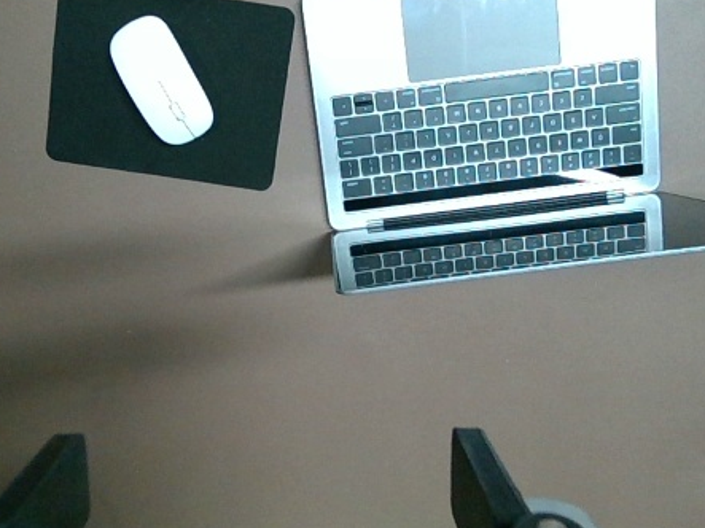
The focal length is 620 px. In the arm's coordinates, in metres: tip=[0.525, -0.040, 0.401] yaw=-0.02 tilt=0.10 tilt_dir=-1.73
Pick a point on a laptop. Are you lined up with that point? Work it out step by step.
Laptop: at (489, 94)
Spot straight below the gripper: (306, 198)
Gap right in the image ≈ 0.162 m
Gap up in the image ≈ 0.090 m
Image right, in the arm's axes = (cos(yaw), sin(yaw)) = (cos(-0.02), sin(-0.02)) = (1.000, -0.020)
Image up, in the arm's axes = (-sin(yaw), cos(yaw)) = (0.020, 1.000)
Move = gap right * image right + gap up * image up = 0.162 * (1.000, -0.020) + 0.090 * (0.020, 1.000) = (0.164, 0.087) m
New position = tip + move = (0.525, -0.040) + (0.164, 0.087) = (0.689, 0.047) m
Length of the move = sqrt(0.164^2 + 0.087^2) = 0.186 m
Lined up (within 0.02 m)? 0.186 >= 0.02, so no
